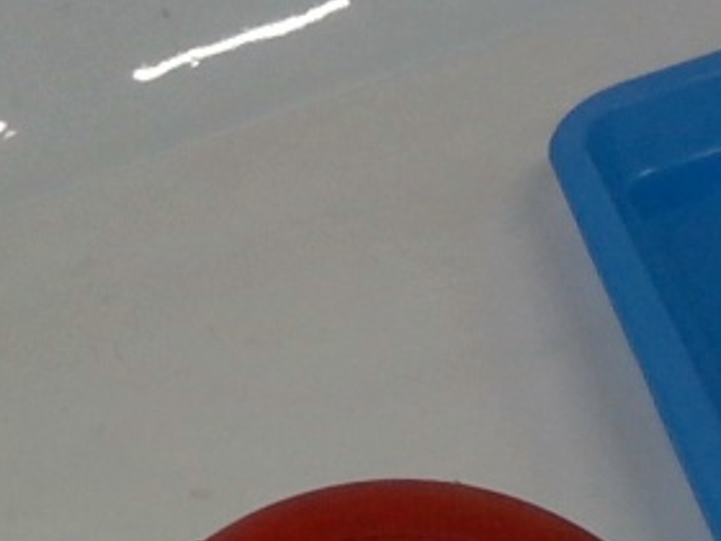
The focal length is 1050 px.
Checking: how far is the surface at (542, 91) from my camera right now in inches?
19.8 inches
What distance separates the surface at (279, 227) from the camera in inches?
19.1 inches
In terms of distance from the camera, does the surface at (279, 21) exceed the surface at (637, 238)? Return a boolean.
true
Need depth of the surface at (397, 81) from the camera. Report lengths in inches.
22.1 inches
Given the surface at (549, 346) and the surface at (536, 191), return the one closer to the camera.
the surface at (549, 346)
